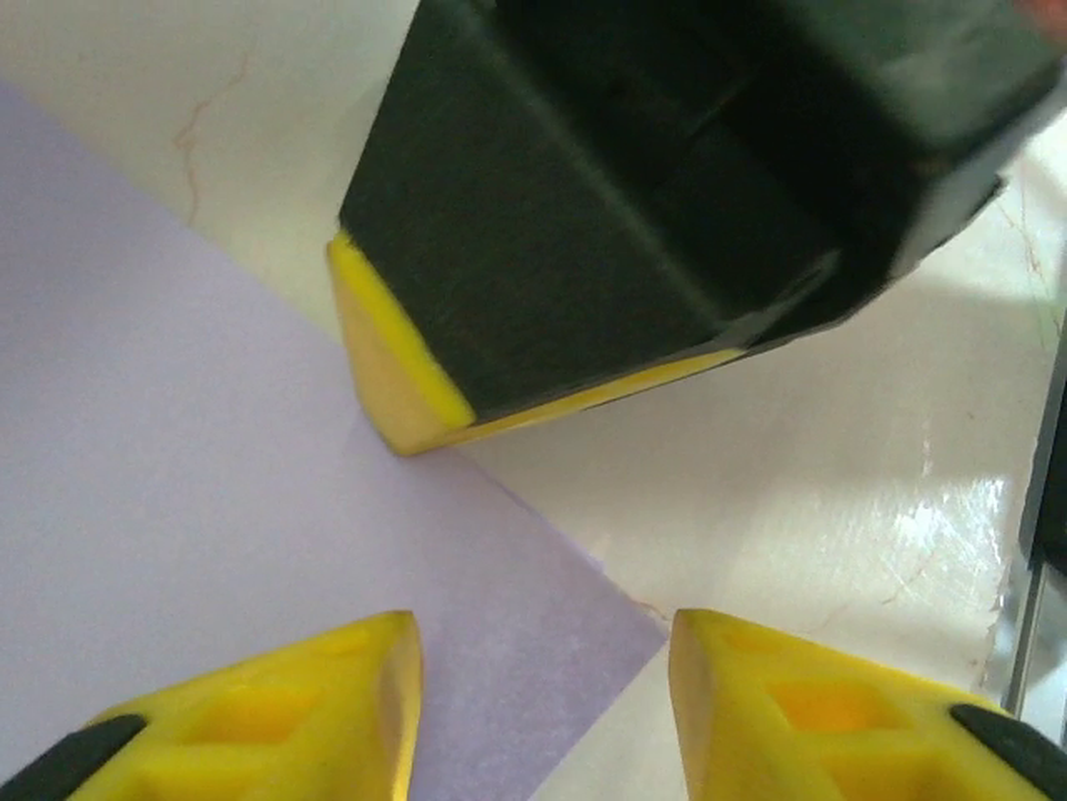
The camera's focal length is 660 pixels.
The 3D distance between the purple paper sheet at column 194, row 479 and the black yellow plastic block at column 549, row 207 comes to 9 centimeters.
